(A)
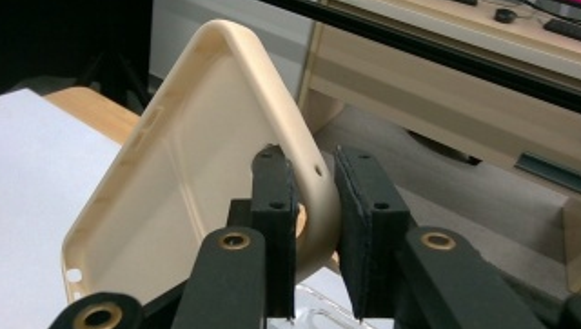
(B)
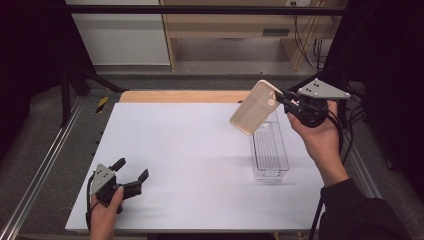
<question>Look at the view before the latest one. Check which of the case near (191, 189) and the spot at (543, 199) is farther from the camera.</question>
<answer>The spot at (543, 199).</answer>
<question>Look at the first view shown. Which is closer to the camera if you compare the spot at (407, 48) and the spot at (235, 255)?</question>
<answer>The spot at (235, 255).</answer>
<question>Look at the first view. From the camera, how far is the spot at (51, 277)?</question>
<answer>~37.4 cm.</answer>
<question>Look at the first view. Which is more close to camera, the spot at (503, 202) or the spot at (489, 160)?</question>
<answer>The spot at (489, 160).</answer>
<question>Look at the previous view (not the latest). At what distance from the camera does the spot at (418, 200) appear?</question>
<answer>~167.3 cm.</answer>
